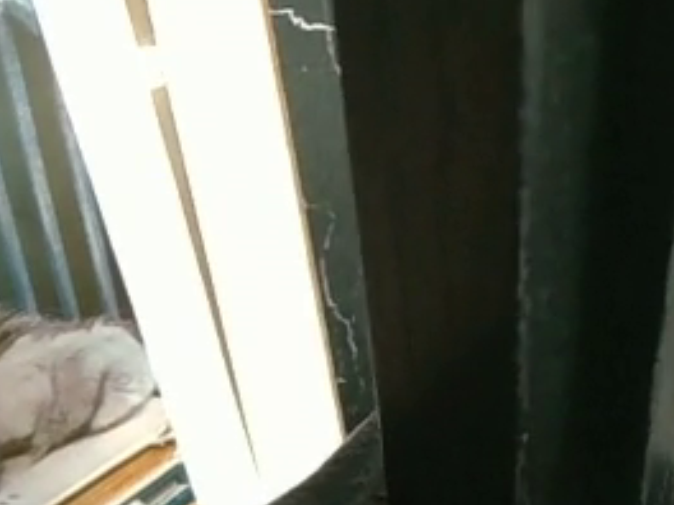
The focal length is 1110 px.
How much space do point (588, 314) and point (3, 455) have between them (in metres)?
0.18

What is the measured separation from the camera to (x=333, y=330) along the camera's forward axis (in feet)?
0.91

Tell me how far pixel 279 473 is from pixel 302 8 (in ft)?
0.37

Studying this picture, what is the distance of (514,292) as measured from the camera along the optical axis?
0.07 meters

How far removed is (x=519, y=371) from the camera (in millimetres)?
71

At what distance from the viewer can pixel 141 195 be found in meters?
0.23

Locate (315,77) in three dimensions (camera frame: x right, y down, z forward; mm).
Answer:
(-4, -39, 257)

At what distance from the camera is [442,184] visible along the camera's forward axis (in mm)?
64

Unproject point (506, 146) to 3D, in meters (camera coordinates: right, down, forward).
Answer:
(0.009, -0.006, 0.060)

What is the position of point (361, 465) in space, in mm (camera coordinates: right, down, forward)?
(3, 22, 116)

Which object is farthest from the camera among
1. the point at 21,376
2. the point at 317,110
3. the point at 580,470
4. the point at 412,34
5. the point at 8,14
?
the point at 317,110

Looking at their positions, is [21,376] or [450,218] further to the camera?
[21,376]

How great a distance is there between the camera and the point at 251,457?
271 mm

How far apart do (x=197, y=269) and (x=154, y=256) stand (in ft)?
0.04

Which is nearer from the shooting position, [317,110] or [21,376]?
[21,376]

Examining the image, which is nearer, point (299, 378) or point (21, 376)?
point (21, 376)

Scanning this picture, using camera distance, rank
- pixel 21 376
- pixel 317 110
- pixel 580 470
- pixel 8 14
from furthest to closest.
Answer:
1. pixel 317 110
2. pixel 21 376
3. pixel 8 14
4. pixel 580 470

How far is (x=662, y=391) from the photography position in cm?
7.7

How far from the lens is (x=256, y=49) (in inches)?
9.50

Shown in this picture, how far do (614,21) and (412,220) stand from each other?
17mm

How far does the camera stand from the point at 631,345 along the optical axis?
73 millimetres

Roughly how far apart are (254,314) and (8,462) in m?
0.06
